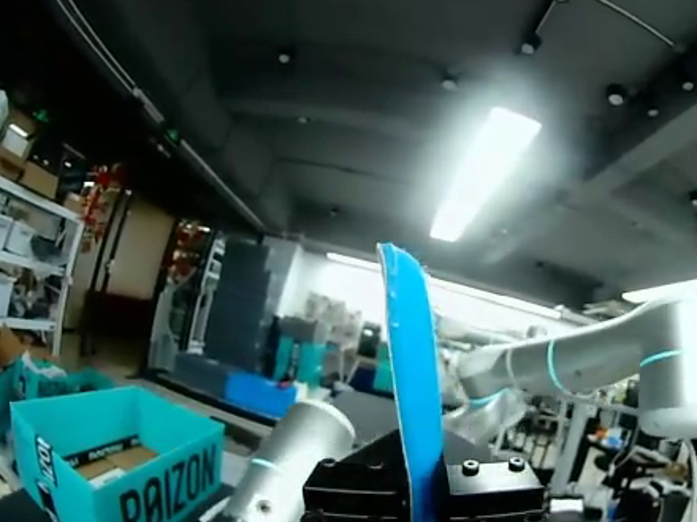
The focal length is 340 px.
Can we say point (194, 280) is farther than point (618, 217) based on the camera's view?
Yes

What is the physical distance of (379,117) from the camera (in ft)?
8.32

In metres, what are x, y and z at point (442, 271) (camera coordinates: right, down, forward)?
(1.192, 0.122, 4.146)

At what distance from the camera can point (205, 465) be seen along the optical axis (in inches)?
22.44

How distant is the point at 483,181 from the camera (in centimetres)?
212.6

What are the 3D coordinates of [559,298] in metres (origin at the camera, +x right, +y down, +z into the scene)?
(2.770, 0.427, 3.778)

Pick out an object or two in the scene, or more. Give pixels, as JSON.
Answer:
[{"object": "teal box", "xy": [119, 484]}, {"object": "insole", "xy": [412, 448]}]

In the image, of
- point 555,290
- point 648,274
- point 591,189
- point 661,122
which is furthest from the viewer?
point 555,290

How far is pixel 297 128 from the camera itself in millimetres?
2971

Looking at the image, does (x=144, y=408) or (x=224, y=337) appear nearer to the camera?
(x=144, y=408)

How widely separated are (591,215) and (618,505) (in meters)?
2.44

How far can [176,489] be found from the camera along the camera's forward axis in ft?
1.48

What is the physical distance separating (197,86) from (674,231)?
4.28 m

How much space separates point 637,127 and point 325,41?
2.03 m

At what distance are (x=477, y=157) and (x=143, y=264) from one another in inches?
150.83

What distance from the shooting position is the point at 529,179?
249.0 centimetres

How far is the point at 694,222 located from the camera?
1744 millimetres

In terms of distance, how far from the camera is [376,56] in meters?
1.94
